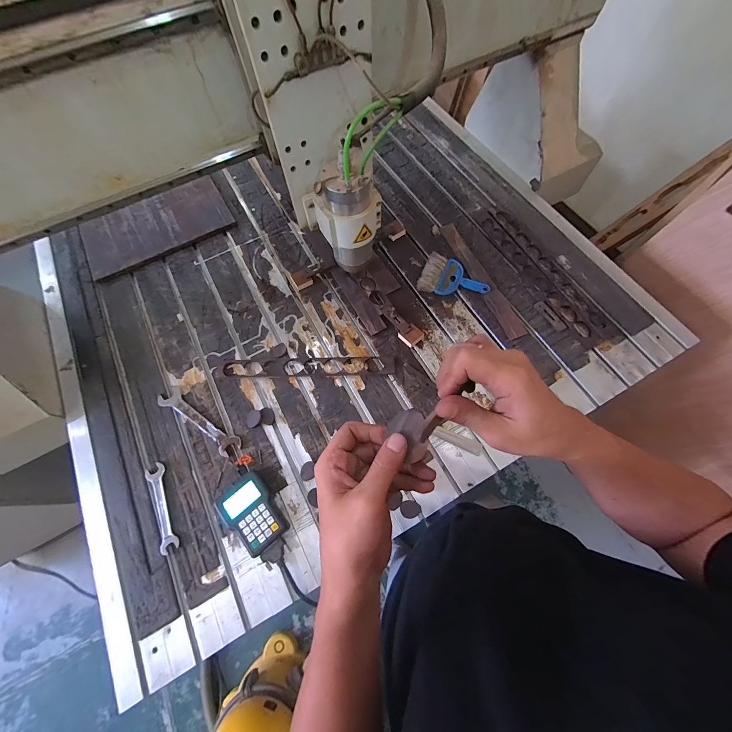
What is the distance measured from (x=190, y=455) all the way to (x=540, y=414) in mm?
757

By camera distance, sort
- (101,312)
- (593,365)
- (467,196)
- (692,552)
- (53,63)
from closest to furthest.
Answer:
1. (692,552)
2. (53,63)
3. (593,365)
4. (101,312)
5. (467,196)

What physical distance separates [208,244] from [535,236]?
100.7cm

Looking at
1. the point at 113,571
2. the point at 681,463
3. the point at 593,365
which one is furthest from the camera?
the point at 681,463

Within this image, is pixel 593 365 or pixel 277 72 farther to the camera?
pixel 593 365

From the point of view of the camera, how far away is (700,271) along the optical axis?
0.908 m

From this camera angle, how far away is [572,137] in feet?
3.120

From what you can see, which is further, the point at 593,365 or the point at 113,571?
the point at 593,365

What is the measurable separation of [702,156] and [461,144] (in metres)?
0.942

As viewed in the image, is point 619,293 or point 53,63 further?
point 619,293

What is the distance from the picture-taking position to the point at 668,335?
2.614ft

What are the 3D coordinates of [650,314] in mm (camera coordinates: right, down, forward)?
(761, -139, 825)

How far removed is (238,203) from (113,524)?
0.968 meters

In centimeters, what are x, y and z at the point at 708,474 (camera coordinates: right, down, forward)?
(117.0, 37.1, 105.3)

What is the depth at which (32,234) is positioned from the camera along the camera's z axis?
585 millimetres

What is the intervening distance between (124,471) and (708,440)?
1750mm

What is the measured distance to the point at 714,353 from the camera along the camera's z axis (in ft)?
3.170

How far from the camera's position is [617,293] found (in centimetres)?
84.0

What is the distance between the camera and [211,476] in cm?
70.5

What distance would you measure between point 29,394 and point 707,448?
78.17 inches

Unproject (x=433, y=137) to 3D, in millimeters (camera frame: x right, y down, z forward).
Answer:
(245, -834, 1125)

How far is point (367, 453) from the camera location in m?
0.273

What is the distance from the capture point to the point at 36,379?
29.73 inches
